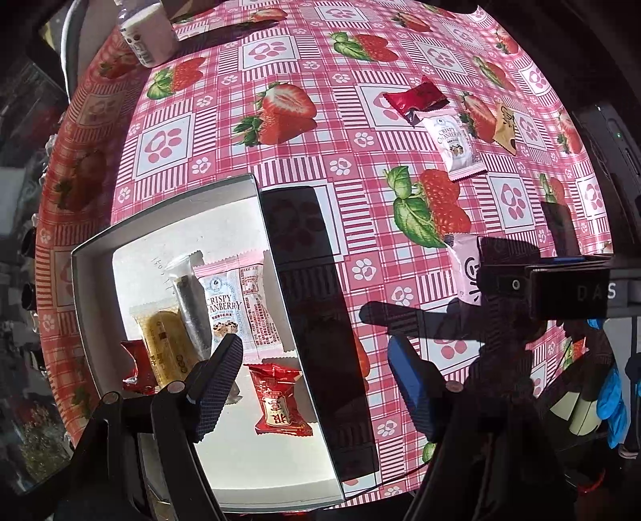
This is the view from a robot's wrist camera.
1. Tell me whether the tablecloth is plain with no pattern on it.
No, it's patterned.
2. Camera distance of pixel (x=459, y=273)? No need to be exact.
193 millimeters
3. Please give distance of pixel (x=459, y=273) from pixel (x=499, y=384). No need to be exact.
148 millimeters
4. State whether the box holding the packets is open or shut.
Open
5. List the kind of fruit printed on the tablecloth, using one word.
Strawberries
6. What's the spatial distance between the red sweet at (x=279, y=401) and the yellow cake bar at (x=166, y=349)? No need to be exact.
96 millimeters
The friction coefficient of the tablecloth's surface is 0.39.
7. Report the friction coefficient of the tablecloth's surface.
The tablecloth's surface has a friction coefficient of 0.39.
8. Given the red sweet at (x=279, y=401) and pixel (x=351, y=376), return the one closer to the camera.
the red sweet at (x=279, y=401)
